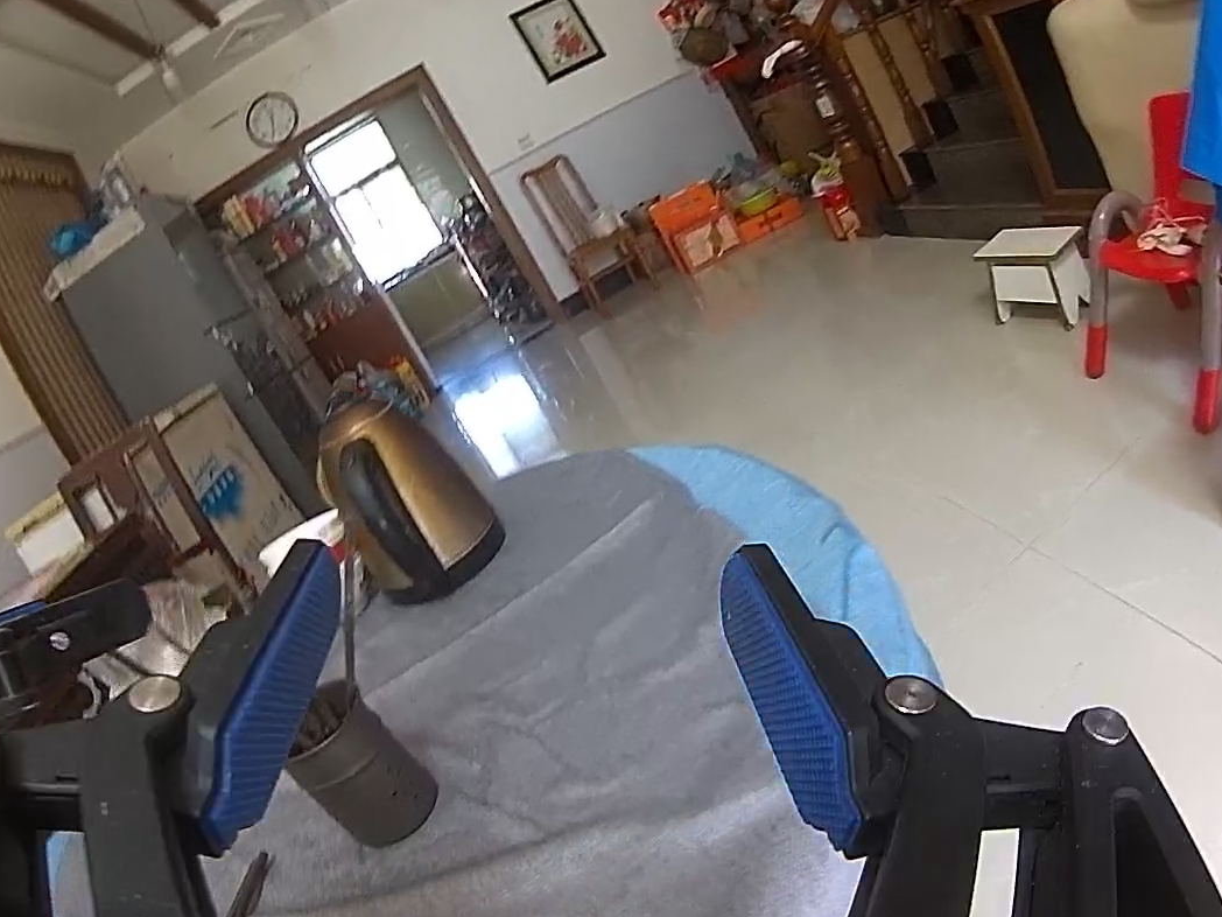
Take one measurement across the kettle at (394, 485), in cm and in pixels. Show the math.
Real span ≈ 22.5 cm
Opposite edges: (342, 407), (460, 584)
Apparent span = sqrt((460 - 342)^2 + (584 - 407)^2) = 213 px
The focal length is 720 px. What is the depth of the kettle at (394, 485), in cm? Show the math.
Depth = focal length * real span / apparent span = 720 * 22.5 / 213 = 76.1 cm
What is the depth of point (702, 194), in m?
4.305
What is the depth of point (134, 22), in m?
3.116
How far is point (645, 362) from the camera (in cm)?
320.8
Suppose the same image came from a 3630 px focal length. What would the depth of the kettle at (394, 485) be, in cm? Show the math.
Depth = focal length * real span / apparent span = 3630 * 22.5 / 213 = 383.5 cm
